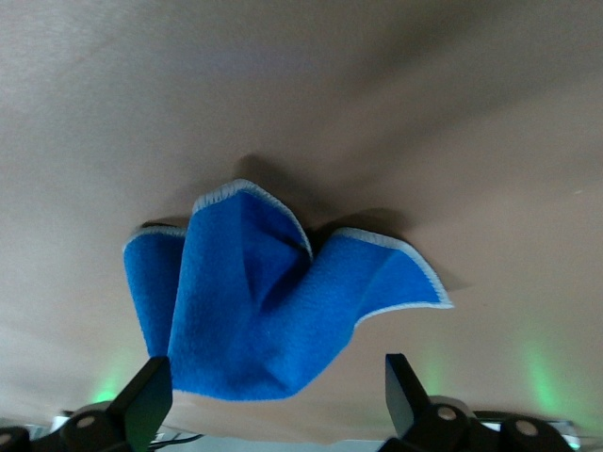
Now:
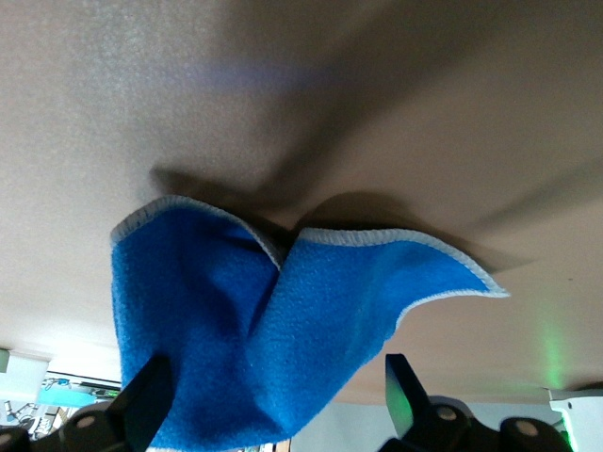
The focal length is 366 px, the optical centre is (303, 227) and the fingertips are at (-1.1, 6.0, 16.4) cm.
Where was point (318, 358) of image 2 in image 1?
[333, 328]
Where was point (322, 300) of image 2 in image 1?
[350, 281]
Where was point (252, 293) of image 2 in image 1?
[274, 275]
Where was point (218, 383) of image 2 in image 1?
[238, 344]
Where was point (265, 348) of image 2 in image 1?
[295, 314]
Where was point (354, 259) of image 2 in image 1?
[377, 255]
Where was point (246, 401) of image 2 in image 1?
[256, 363]
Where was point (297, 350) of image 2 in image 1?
[321, 318]
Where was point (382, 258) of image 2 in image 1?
[387, 261]
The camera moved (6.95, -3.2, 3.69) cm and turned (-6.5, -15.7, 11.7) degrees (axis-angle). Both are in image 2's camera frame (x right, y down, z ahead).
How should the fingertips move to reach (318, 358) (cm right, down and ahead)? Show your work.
In image 1: (333, 328)
Lens distortion: small
Corrected for the turn = (333, 328) rotated by (6.5, 15.7, -11.7) degrees = (453, 271)
Shift in x = 453 - 318 = 135 px
Pixels from centre = 453 - 303 = 150 px
Depth = (focal length × move right - pixels from centre × move ahead) / shift = (366 × 6.95 - 150 × 3.69) / 135 = (2543.7 - 553.5) / 135 = 1990.2 / 135 = 14.7 cm
Right of the camera = (x - centre x) × depth / focal length = (318 - 303) × 14.7 / 366 = 0.6 cm
Down from the camera = (y - centre y) × depth / focal length = (358 - 227) × 14.7 / 366 = 5.3 cm
Offset = (right, down, depth) - fingertips = (0.6, 5.3, 14.7) - (-1.1, 6.0, 16.4) = (1.7, -0.7, -1.7) cm
Between the fingers? yes
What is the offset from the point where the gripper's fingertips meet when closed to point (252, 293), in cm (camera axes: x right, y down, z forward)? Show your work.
In image 1: (274, 275)
Lens distortion: small
Corrected for the turn = (274, 275) rotated by (6.5, 15.7, -11.7) degrees = (381, 228)
Shift in x = 381 - 252 = 129 px
Pixels from centre = 381 - 303 = 78 px
Depth = (focal length × move right - pixels from centre × move ahead) / shift = (366 × 6.95 - 78 × 3.69) / 129 = (2543.7 - 287.82) / 129 = 2255.88 / 129 = 17.5 cm
Right of the camera = (x - centre x) × depth / focal length = (252 - 303) × 17.5 / 366 = -2.4 cm
Down from the camera = (y - centre y) × depth / focal length = (293 - 227) × 17.5 / 366 = 3.2 cm
Offset = (right, down, depth) - fingertips = (-2.4, 3.2, 17.5) - (-1.1, 6.0, 16.4) = (-1.3, -2.8, 1.1) cm
Between the fingers? no
